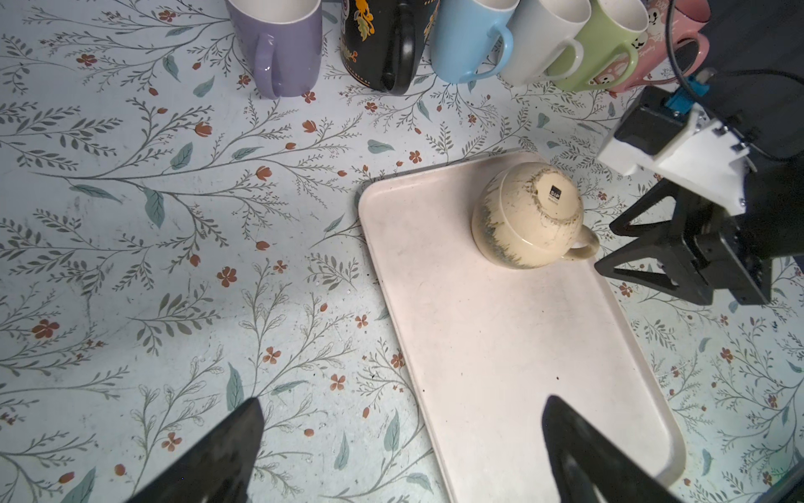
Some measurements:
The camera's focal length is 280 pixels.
**Question:** What translation of the gripper, in its own frame, lands the fingertips on the white mug at [545, 23]? Answer in centimetres. Roughly is fine.
**Answer:** 17 centimeters to the right, then 16 centimeters up, then 35 centimeters forward

**Question:** What left-right and up-down translation of the end effector aligns it with the purple mug at [277, 27], leaving depth alone? Answer in centimetres. Roughly is fine.
**Answer:** 11 centimeters to the left, then 14 centimeters up

**Question:** By how much should the gripper move forward to bring its tips level with the purple mug at [277, 27]? Answer in centimetres. Roughly is fine.
**Answer:** about 25 centimeters

